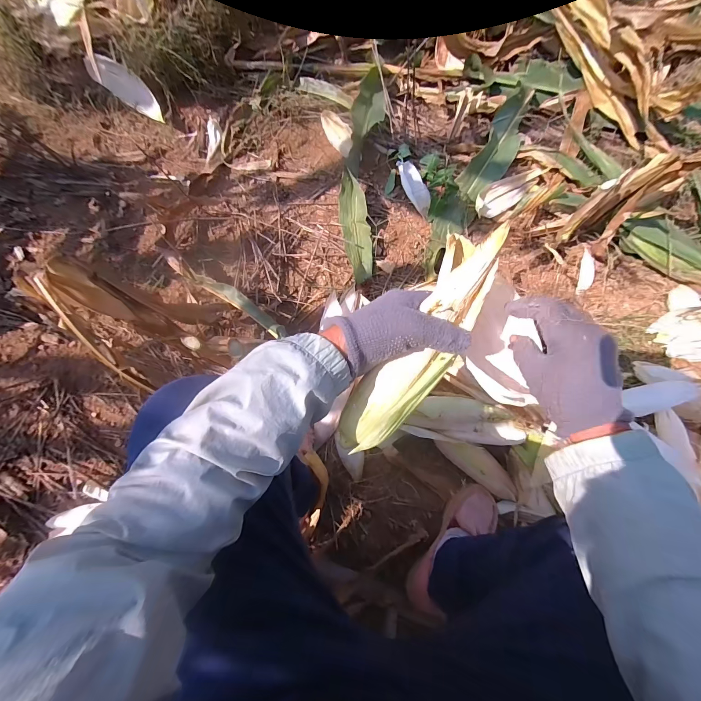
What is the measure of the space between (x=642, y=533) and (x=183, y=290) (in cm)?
88.7

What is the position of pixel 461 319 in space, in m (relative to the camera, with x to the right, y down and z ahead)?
(0.100, -0.028, 0.280)

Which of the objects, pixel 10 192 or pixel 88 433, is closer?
pixel 88 433

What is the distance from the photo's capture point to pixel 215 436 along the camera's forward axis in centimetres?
20.7

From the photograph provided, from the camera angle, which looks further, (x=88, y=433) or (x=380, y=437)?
(x=88, y=433)

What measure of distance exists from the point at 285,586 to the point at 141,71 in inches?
45.74

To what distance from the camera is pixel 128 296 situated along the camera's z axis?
1.471 feet

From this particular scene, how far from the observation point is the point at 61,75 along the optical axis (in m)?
0.91

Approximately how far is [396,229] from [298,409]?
726 mm

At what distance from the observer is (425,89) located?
0.96 meters

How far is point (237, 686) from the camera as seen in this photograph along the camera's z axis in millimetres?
258

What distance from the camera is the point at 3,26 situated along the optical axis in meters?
0.82

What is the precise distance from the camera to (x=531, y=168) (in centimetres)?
85.0

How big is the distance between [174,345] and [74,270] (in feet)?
0.61

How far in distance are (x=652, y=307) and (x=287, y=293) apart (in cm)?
90.3

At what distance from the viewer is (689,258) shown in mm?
803

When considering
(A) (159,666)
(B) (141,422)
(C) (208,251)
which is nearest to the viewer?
(A) (159,666)

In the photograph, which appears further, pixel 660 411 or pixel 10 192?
pixel 10 192

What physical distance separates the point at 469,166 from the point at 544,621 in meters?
0.95

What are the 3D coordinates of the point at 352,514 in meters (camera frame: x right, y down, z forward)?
(0.004, 0.324, 0.611)

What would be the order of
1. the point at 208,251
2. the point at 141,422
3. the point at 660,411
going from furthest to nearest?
the point at 208,251 → the point at 660,411 → the point at 141,422

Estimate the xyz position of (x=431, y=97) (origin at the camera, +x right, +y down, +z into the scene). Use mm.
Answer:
(252, -789, 963)

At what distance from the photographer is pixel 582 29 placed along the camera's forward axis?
829 millimetres
